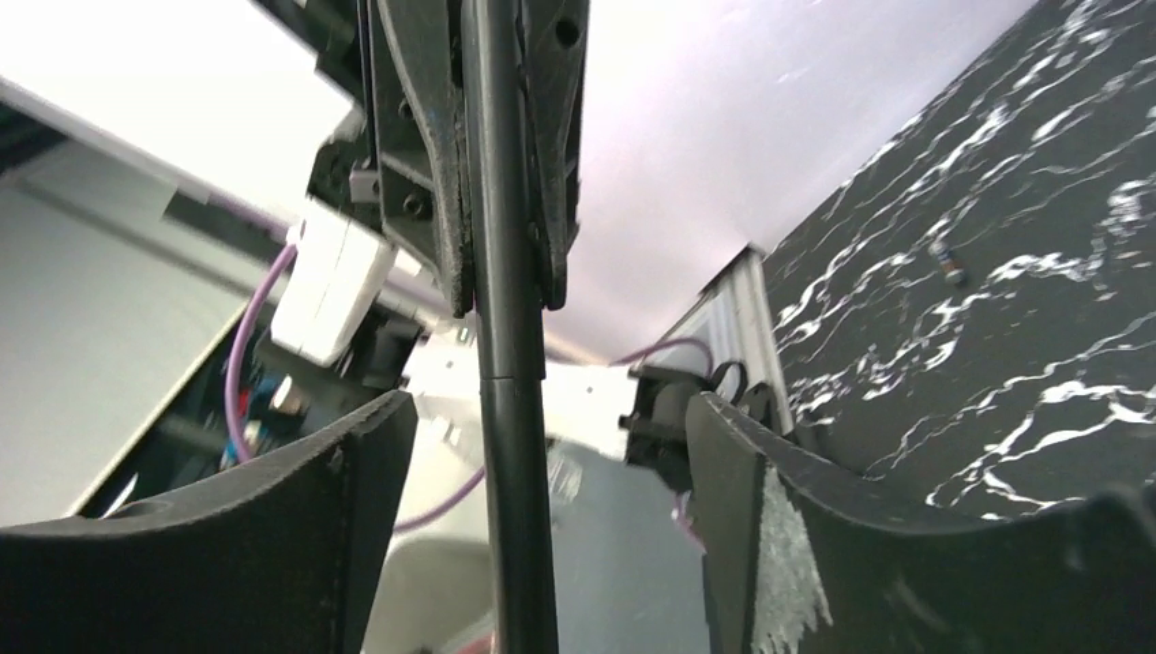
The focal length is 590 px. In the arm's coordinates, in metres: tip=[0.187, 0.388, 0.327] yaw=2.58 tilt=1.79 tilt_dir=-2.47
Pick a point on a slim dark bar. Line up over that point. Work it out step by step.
Slim dark bar: pixel (511, 348)
Spot straight below the gripper: below the picture
Gap right in the picture ≈ 0.017 m
Gap up in the picture ≈ -0.015 m, ignoring height (the point only appears above the landing spot because of the viewpoint)
Picture right, in the arm's axes = (cos(yaw), sin(yaw)) = (cos(2.58), sin(2.58)) = (-0.846, 0.533)
Picture up, in the arm's axes = (-sin(yaw), cos(yaw)) = (-0.533, -0.846)
Move = gap right * picture right + gap up * picture up = 0.017 * (-0.846, 0.533) + (-0.015) * (-0.533, -0.846) = (-0.006, 0.022) m
Goal = tip + move = (0.187, 0.388) + (-0.006, 0.022) = (0.181, 0.410) m
Length of the move = sqrt((-0.006)^2 + 0.022^2) = 0.023 m
Lined up before moving (within 0.02 m)? 0.023 >= 0.02, so no
